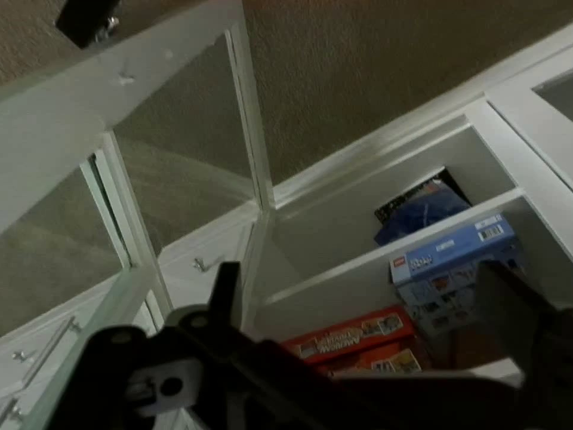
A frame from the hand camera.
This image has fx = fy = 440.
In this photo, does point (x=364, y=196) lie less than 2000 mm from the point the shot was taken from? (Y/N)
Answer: Y
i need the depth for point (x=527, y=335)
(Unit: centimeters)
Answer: Point (x=527, y=335) sits about 13.0 cm away.
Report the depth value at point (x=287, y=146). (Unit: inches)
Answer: Point (x=287, y=146) sits about 42.8 in away.
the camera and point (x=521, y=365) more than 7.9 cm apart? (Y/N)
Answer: Y
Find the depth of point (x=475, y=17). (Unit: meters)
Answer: 0.902 m or so.
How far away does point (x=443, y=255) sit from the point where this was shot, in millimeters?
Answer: It's about 683 mm away.
